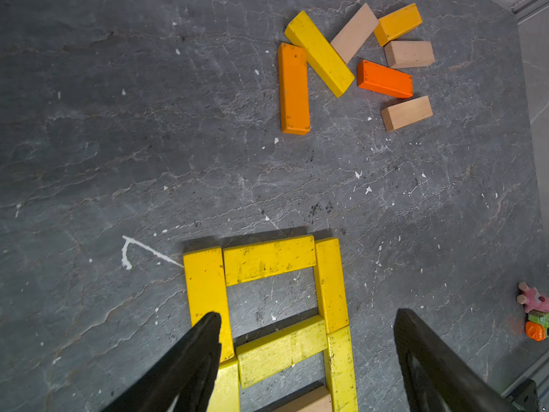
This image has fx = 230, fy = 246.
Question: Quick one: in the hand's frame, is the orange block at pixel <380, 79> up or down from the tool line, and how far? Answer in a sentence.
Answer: For the arm to point straight at the orange block at pixel <380, 79>, its up/down shift in the end effector's frame is 0.081 metres up.

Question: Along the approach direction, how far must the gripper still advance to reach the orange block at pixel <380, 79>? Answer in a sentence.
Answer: The approach-axis offset between the TCP and the orange block at pixel <380, 79> is 0.273 metres.

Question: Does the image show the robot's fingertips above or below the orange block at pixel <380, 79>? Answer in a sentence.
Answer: The robot's fingertips appear below the orange block at pixel <380, 79> in the image.

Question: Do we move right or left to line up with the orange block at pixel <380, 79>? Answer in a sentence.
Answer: To reach the orange block at pixel <380, 79>, the hand has to go right.

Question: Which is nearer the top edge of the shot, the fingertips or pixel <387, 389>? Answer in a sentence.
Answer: The fingertips are closer to the top edge than pixel <387, 389>.

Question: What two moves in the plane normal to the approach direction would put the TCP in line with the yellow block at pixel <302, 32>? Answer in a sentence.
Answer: To center the yellow block at pixel <302, 32> on the tool axis, the gripper moves 0.007 metres left and 0.126 metres up.

